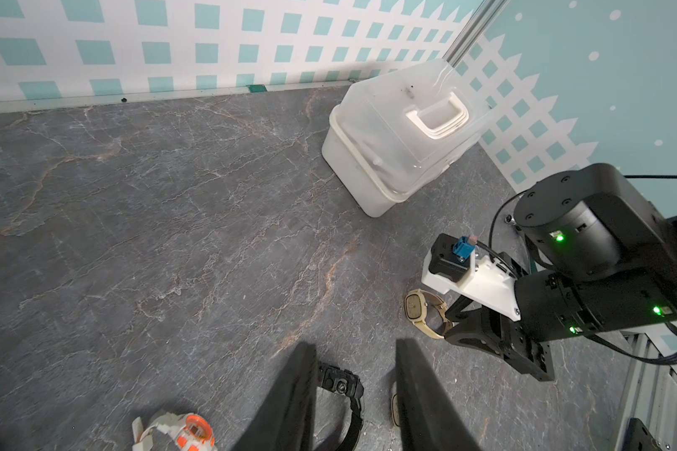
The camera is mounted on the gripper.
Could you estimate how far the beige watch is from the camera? Approximately 36.9 centimeters.
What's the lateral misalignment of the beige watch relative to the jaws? Close to 8.5 centimeters right.
